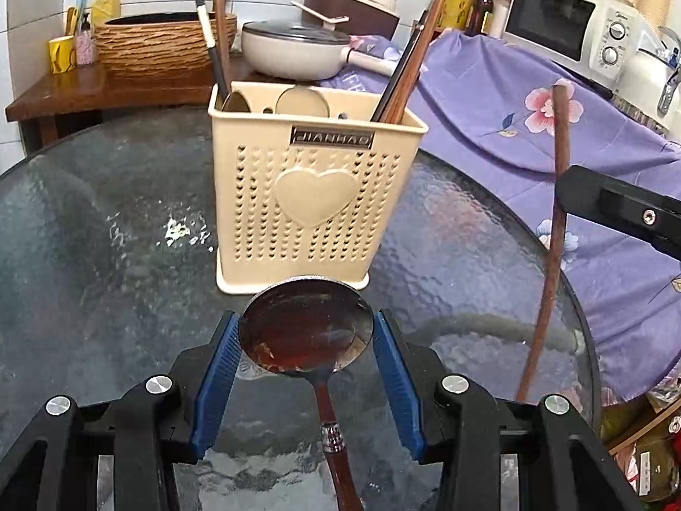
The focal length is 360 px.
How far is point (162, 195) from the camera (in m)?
0.388
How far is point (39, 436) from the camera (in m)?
0.050
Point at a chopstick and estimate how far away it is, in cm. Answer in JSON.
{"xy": [407, 83], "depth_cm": 24.7}
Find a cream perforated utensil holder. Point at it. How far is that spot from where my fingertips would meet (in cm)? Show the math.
Where the fingertips would meet: at (308, 318), depth ≈ 13.1 cm
Cream perforated utensil holder: at (308, 192), depth ≈ 23.7 cm
Forward = object depth - fingertip depth = 23.7 - 13.1 = 10.6 cm
Right of the fingertips ≈ 0.0 cm
Down from the fingertips ≈ -5.6 cm
Distance = √(forward² + right² + down²) = √(10.6² + 0.0² + (-5.6)²) = 12.0 cm
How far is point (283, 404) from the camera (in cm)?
22.0
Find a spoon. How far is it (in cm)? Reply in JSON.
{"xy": [308, 328], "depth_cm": 11.6}
